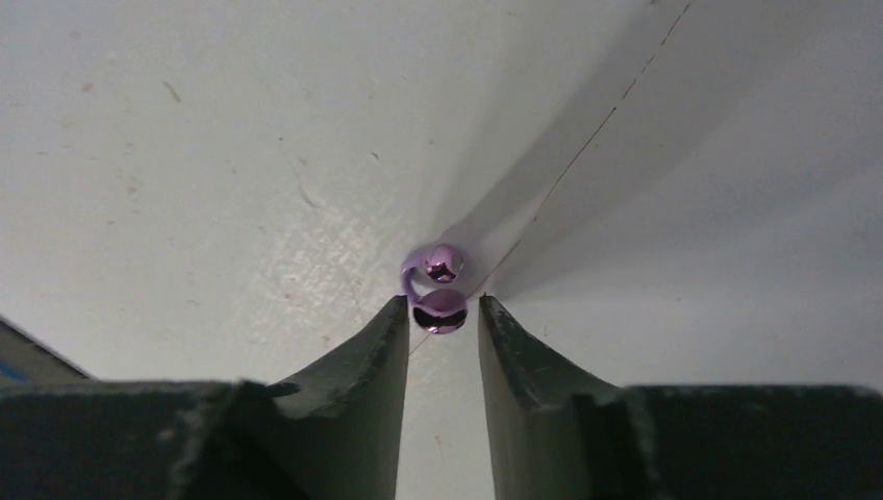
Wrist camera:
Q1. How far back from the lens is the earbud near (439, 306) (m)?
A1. about 0.151 meters

